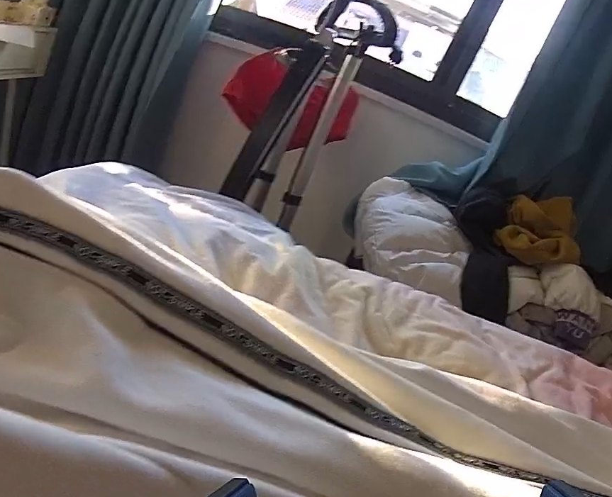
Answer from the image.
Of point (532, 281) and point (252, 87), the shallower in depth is point (532, 281).
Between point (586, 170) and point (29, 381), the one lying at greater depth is point (586, 170).
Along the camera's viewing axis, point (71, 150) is 1.68 m out.
